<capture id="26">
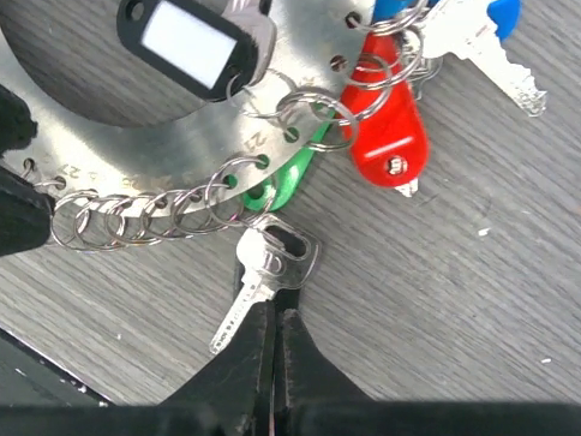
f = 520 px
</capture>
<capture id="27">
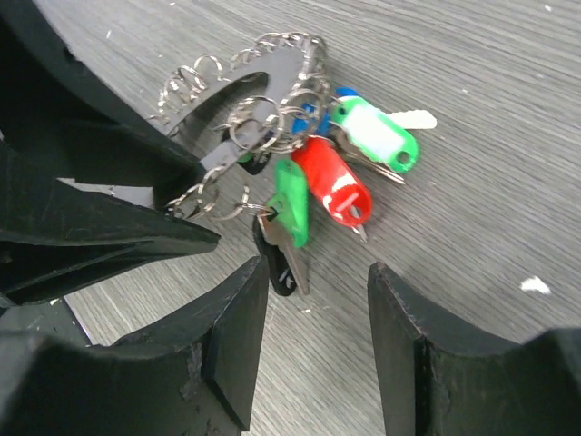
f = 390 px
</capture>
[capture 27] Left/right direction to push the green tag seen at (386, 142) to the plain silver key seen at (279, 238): left.
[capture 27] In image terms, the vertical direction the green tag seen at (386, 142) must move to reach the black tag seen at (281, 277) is down.
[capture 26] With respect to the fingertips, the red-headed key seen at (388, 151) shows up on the right side of the frame.
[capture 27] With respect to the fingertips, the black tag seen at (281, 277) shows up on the left side of the frame.
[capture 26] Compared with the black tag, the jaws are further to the right in the image.
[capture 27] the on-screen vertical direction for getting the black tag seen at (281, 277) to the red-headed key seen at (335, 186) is up
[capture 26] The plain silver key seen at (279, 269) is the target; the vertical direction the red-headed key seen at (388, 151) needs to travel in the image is down.
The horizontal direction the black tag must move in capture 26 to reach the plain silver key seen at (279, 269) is right.
